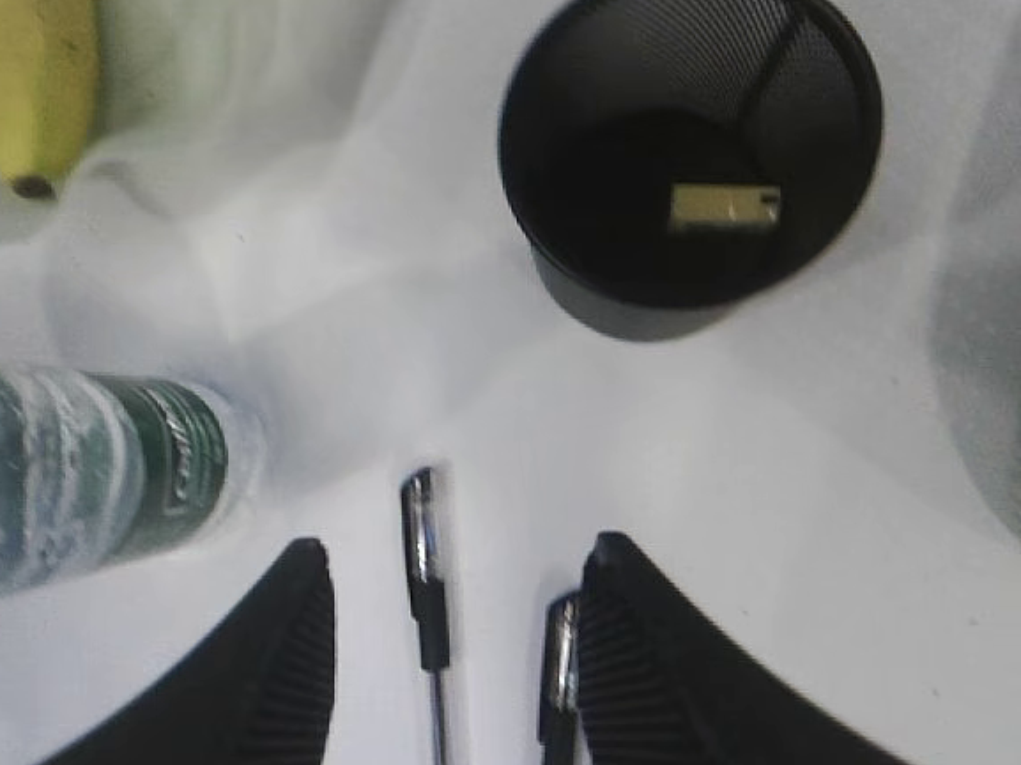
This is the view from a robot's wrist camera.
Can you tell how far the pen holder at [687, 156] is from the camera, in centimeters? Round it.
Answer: Estimated at 28 cm.
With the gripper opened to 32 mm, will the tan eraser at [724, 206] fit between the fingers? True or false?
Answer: true
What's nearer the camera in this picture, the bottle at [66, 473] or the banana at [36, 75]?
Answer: The nearer one is the bottle.
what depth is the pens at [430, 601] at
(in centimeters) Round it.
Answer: The pens at [430, 601] sits about 29 cm away.
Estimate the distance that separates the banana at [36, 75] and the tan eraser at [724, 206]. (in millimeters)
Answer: Approximately 224 mm.
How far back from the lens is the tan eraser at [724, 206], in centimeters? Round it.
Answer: It's 27 cm away.
